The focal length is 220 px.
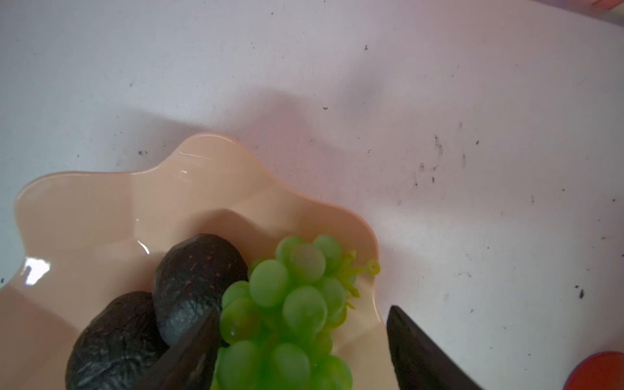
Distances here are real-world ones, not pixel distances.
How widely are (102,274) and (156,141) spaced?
101mm

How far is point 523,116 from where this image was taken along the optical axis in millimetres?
205

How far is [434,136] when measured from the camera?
0.654 ft

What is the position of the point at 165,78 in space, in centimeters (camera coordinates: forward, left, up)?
(18.8, 11.6, 9.3)

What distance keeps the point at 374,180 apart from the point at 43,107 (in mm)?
285

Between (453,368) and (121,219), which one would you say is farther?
(121,219)

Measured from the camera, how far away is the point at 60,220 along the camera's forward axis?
126mm

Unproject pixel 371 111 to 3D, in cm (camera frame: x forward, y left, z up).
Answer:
(19.7, -6.4, 7.0)

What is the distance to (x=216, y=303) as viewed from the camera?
4.90 inches

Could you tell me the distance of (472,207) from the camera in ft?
0.650

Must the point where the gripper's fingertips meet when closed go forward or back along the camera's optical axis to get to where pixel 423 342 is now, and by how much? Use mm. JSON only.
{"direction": "back", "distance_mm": 23}

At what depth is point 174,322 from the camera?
4.78 inches

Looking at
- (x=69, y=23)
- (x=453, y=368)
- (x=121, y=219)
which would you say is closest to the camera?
(x=453, y=368)

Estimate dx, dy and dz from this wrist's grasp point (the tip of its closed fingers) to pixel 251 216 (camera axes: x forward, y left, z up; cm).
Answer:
(6.4, 3.4, 3.5)

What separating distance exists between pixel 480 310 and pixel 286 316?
20.1 centimetres

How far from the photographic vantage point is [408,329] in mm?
77

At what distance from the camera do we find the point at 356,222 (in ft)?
0.400

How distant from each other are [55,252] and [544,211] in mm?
381

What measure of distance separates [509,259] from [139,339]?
293 mm

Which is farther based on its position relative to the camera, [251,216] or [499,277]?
[499,277]

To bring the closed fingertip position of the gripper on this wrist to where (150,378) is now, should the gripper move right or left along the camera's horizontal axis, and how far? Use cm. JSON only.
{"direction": "left", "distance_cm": 4.0}

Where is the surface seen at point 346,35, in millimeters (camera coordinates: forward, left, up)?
(199, -42, 135)

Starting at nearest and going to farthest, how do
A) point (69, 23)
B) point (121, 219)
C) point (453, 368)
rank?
point (453, 368), point (121, 219), point (69, 23)

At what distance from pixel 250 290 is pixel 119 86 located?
20.1 cm

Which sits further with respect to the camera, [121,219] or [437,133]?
[437,133]

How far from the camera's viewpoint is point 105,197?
0.131m

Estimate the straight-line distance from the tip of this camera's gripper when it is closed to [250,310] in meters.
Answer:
0.021
